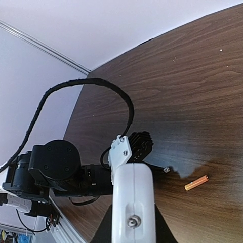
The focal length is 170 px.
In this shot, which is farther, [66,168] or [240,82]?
[240,82]

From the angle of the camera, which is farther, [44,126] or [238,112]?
[44,126]

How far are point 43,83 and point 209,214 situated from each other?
93.7 centimetres

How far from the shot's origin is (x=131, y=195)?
0.061 meters

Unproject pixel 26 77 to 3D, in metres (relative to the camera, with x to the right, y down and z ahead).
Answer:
(-0.515, -0.234, 0.813)

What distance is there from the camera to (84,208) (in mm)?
483

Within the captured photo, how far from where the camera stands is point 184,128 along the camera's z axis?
32.6cm

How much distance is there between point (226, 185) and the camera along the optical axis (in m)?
0.219

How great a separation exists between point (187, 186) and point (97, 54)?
0.748 meters

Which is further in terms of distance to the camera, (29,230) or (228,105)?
(29,230)

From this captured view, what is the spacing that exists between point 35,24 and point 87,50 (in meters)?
0.313

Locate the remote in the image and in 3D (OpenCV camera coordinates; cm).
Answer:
(132, 197), at (0.4, 2.9, 6.0)

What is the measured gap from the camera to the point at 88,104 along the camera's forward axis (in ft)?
2.519

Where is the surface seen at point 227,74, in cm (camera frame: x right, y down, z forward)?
(20.9, -9.3, 28.7)

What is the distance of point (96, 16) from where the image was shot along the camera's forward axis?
568 mm

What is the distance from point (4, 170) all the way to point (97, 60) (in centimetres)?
74.2

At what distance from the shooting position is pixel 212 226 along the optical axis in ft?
0.674

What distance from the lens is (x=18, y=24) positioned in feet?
2.312
